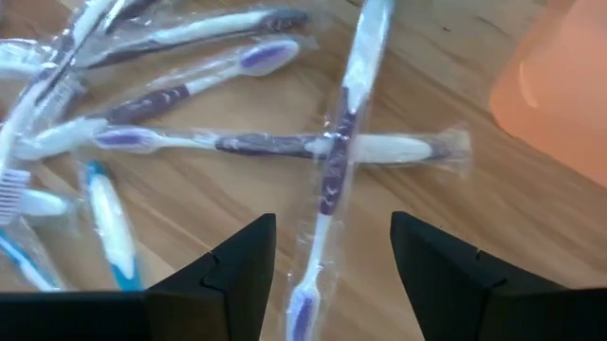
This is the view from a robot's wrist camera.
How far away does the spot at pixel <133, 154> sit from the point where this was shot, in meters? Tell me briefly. The depth at the spot at pixel <133, 154> is 0.175 meters.
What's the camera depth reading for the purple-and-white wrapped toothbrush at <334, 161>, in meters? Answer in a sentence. The camera sees the purple-and-white wrapped toothbrush at <334, 161> at a depth of 0.152 meters.
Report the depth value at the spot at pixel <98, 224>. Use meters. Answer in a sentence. The spot at pixel <98, 224> lies at roughly 0.170 meters from the camera.
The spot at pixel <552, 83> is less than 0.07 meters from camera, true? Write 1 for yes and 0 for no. 0
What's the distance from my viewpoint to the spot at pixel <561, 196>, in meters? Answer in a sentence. Seen from the camera, the spot at pixel <561, 196> lies at a depth of 0.144 meters.
